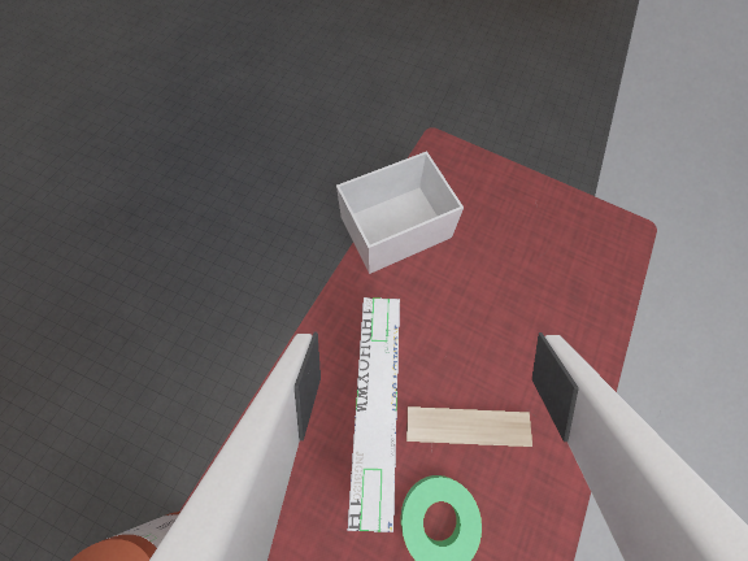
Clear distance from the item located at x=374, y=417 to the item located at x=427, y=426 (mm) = 15
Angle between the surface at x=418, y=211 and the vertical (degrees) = 90
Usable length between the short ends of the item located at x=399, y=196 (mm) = 104
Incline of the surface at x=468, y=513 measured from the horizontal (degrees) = 0
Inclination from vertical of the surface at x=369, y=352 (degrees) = 90
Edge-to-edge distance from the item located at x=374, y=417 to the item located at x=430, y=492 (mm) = 11
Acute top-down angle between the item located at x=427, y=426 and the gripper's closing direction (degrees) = 2
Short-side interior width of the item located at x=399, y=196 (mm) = 76
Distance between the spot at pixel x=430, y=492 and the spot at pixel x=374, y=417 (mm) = 105
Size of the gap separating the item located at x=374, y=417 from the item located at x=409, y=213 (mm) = 58
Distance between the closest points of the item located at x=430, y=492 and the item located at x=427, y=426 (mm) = 27
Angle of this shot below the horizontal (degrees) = 69
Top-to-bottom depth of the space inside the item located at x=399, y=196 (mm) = 66
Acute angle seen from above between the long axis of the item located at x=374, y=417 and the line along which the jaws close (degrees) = 88
